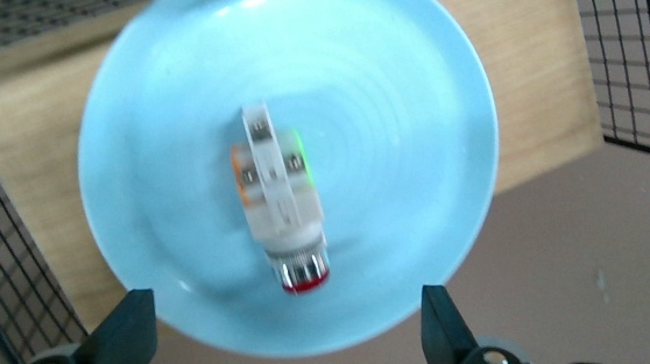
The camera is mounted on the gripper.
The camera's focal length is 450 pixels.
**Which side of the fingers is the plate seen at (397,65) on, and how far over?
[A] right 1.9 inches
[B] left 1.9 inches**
[A] right 1.9 inches

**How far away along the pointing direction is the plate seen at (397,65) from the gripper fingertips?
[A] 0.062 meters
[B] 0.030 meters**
[A] 0.062 meters

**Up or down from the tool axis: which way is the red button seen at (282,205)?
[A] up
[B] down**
[A] up

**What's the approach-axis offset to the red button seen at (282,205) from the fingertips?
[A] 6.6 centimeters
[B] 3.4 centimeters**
[B] 3.4 centimeters

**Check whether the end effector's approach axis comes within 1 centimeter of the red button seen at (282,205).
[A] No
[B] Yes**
[A] No

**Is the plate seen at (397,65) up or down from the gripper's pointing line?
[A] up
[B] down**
[A] up

